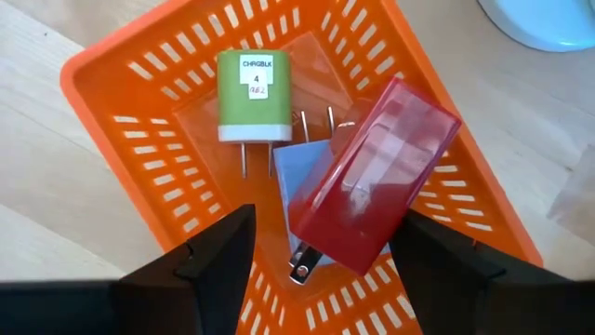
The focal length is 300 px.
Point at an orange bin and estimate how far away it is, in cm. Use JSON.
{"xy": [112, 65], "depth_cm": 10.7}
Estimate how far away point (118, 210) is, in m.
0.160
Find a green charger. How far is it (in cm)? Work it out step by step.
Pixel: (248, 97)
Opposite edges: (219, 113), (291, 113)
Apparent size = 291 - 219 = 72 px
Real size ~ 3.0 cm
Depth = focal length * real size / apparent size = 300 * 3.0 / 72 = 12.5 cm
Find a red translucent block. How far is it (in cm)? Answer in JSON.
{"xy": [372, 177], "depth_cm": 8.7}
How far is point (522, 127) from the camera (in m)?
0.165
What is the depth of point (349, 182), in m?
0.087
